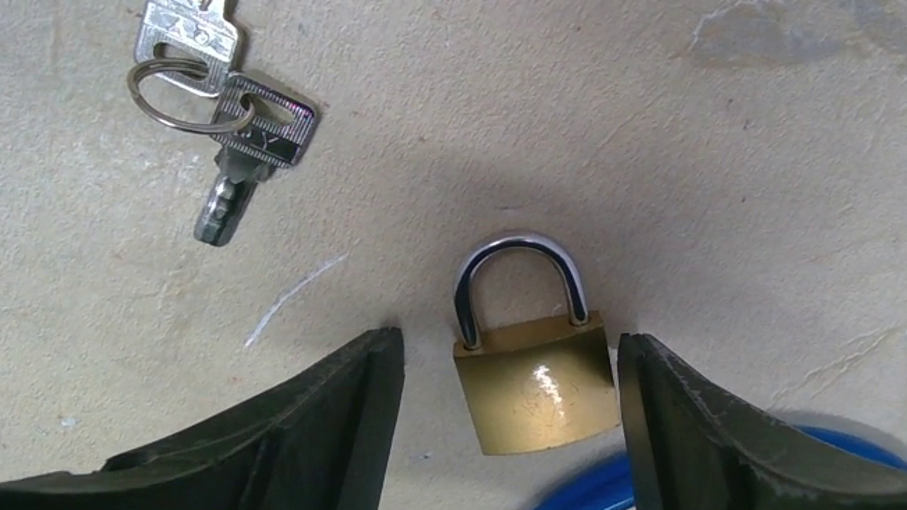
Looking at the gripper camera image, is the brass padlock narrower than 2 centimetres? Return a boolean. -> false
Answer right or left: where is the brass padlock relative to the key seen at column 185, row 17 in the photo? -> right
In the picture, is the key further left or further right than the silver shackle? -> left
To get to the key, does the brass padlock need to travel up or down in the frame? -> up
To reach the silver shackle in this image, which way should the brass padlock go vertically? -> up
